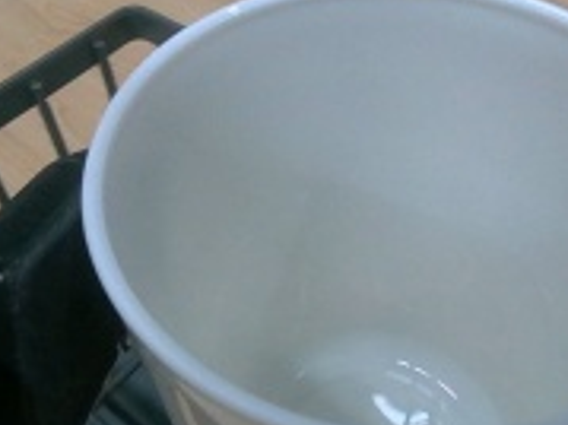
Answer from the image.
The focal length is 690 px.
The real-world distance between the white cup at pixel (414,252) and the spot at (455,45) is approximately 1.6 inches.
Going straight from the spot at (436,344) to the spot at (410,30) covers 2.5 inches.
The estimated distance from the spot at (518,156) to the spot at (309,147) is 1.2 inches.
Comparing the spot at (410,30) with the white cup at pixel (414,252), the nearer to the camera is the spot at (410,30).
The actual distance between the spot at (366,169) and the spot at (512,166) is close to 0.9 inches.
